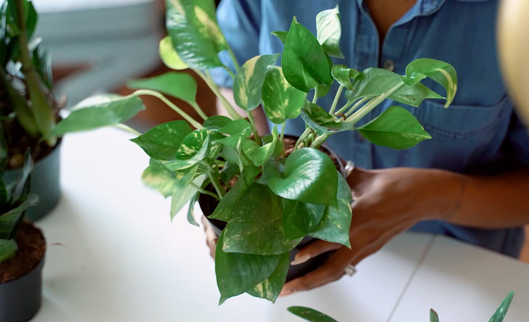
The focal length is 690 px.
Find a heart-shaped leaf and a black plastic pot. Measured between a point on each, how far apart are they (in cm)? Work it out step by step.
Heart-shaped leaf: pixel (99, 113), depth ≈ 67.9 cm
Black plastic pot: pixel (292, 269), depth ≈ 68.4 cm
Offset in the image plane ≈ 24.6 cm
Depth offset = 68.4 − 67.9 = 0.5 cm
Distance = √(offset in the image plane² + depth offset²) = √(24.6² + 0.5²) = 24.6 cm
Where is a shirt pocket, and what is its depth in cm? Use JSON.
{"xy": [461, 119], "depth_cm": 84.4}
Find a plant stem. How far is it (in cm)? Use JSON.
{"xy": [170, 105], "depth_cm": 68.9}
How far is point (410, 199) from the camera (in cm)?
76.4
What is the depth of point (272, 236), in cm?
56.2
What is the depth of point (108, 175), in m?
0.934
